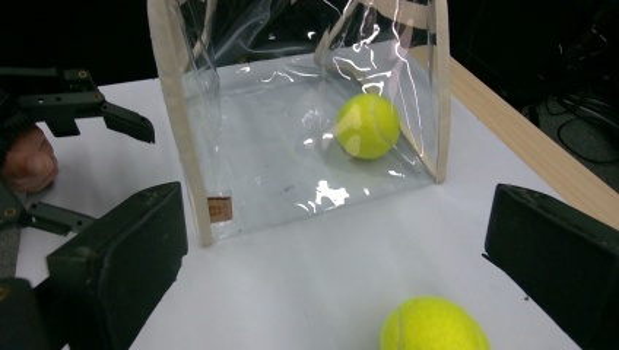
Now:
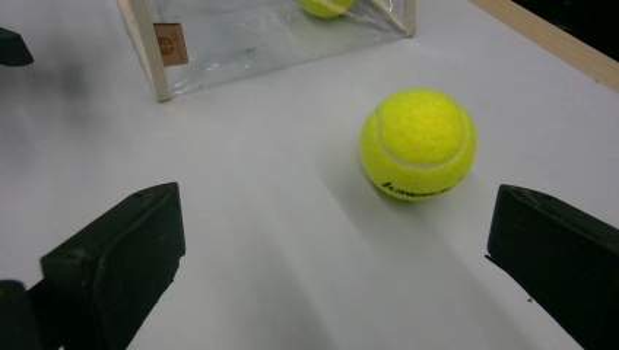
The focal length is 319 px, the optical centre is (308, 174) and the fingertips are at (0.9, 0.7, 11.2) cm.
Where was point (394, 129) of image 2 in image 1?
out of view
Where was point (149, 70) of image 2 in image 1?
[198, 227]
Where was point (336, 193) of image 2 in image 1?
out of view
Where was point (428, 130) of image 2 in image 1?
out of view
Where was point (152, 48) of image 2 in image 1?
[203, 213]
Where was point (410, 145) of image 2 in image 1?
out of view
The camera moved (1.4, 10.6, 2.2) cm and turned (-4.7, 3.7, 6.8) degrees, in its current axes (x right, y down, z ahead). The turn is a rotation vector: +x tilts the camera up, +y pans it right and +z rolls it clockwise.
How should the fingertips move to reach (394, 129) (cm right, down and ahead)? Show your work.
Match in image 1: out of view, so can't triangulate
Depth ≈ 16.7 cm
Right of the camera = (x - centre x) × depth / focal length = (394 - 308) × 16.7 / 319 = 4.5 cm
Down from the camera = (y - centre y) × depth / focal length = (129 - 174) × 16.7 / 319 = -2.4 cm
From the fingertips = (right, down, depth) - fingertips = (4.5, -2.4, 16.7) - (0.9, 0.7, 11.2) = (3.6, -3.1, 5.5) cm
Between the fingers? no
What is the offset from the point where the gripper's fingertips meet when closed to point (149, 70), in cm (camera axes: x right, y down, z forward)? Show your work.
Match in image 1: (198, 227)
Lens distortion: small
Corrected for the turn = (198, 227) rotated by (4.7, -3.7, -6.8) degrees = (182, 215)
Shift in y = 215 - 70 = 145 px
Pixels from centre = 215 - 174 = 41 px
Depth = (focal length × move down - pixels from centre × move ahead) / shift = (319 × 10.6 - 41 × 2.2) / 145 = (3381.4 - 90.2) / 145 = 3291.2 / 145 = 22.7 cm
Right of the camera ≈ -11.5 cm
Down from the camera ≈ -7.5 cm
From the fingertips = (right, down, depth) - fingertips = (-11.5, -7.5, 22.7) - (0.9, 0.7, 11.2) = (-12.4, -8.2, 11.5) cm
Between the fingers? no
